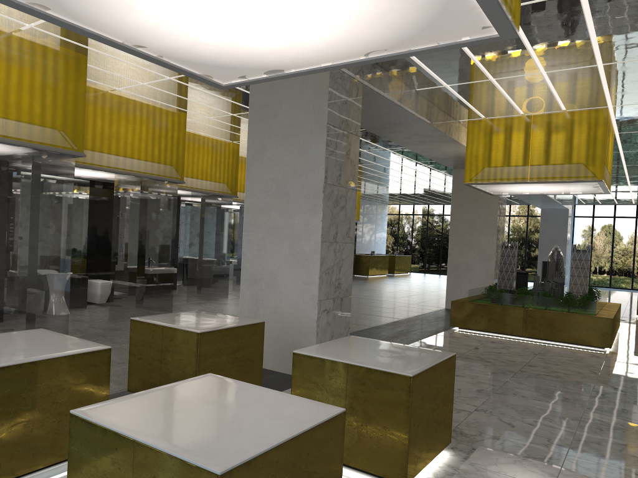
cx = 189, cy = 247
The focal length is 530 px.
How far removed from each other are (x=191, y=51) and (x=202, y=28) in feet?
1.95

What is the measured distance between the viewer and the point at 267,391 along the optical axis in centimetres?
425

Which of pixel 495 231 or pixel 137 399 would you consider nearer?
pixel 137 399

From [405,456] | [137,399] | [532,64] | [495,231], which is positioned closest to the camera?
[137,399]

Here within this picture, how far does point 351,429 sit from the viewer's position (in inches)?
213

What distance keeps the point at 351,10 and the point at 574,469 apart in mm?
5497

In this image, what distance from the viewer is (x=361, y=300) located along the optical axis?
21930 mm

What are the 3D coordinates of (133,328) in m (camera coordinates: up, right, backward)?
(-1.16, -0.80, -7.52)

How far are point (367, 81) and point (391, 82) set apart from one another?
123 centimetres

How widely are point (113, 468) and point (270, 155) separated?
733 centimetres

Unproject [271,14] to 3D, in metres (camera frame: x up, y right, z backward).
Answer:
(1.84, 0.66, -4.20)

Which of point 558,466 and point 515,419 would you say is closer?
point 558,466

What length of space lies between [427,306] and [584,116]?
958cm

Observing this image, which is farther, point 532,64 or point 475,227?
point 475,227

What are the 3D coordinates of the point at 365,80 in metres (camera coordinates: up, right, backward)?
(3.15, 3.33, -10.04)

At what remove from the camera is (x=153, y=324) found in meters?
7.27

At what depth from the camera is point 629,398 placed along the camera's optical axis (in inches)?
350

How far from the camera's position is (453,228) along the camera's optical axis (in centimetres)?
2040

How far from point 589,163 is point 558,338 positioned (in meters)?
4.45

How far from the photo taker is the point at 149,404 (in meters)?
3.79

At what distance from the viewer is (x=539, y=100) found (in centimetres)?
1240

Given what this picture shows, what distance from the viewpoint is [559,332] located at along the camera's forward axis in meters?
13.6

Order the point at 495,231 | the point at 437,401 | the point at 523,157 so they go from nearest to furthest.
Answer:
1. the point at 437,401
2. the point at 523,157
3. the point at 495,231
